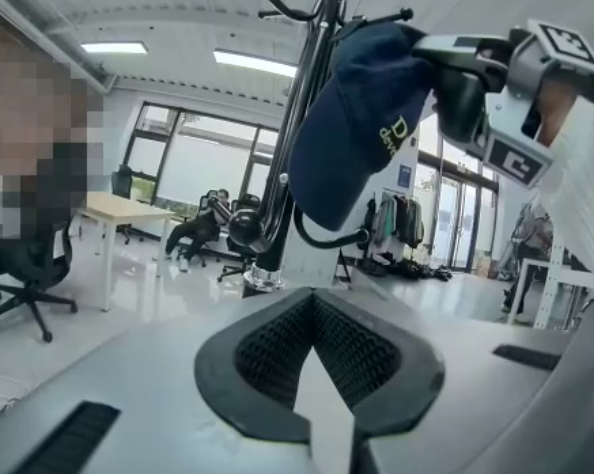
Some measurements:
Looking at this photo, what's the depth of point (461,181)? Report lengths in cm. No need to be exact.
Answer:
397
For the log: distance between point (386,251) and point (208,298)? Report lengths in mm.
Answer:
2848
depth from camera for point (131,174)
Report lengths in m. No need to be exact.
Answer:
2.87
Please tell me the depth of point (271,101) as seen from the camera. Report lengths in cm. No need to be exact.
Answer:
311
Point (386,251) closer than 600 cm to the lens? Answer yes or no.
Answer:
Yes
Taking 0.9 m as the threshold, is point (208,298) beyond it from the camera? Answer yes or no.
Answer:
Yes
